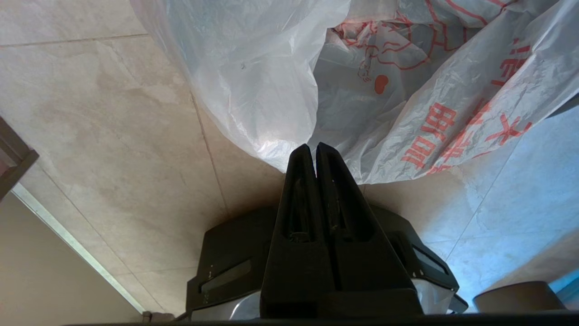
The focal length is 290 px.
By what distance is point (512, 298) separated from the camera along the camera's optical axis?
0.990 meters

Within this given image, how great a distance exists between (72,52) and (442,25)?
1.527 ft

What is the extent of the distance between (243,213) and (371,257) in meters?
0.598

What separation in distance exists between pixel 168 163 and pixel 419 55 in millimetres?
468

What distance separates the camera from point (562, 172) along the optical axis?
2.184 ft

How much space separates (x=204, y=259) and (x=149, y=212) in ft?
0.666

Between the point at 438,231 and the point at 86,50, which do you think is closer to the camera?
the point at 86,50

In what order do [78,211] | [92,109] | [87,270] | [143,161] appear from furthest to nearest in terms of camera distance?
1. [87,270]
2. [78,211]
3. [143,161]
4. [92,109]

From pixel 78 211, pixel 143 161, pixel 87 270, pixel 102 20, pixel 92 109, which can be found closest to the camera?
pixel 102 20

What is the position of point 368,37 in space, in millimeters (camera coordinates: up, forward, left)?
(108, 246, -67)

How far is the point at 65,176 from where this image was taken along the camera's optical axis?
0.560 metres

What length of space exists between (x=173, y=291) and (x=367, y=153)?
0.883 meters

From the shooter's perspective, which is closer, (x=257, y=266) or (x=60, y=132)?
(x=257, y=266)

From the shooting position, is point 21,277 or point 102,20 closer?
point 102,20

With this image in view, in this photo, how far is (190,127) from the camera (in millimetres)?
500

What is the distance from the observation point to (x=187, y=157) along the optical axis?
1.791ft

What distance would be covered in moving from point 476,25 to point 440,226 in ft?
2.208

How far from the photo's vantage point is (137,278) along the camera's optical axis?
82.0cm

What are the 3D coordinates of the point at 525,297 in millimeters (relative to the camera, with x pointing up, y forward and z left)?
(-440, 980, -800)

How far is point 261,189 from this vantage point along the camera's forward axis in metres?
0.614

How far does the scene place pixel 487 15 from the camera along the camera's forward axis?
199 mm

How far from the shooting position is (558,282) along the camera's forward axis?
1035 mm

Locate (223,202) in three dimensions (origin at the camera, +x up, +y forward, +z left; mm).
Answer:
(-77, 635, 141)
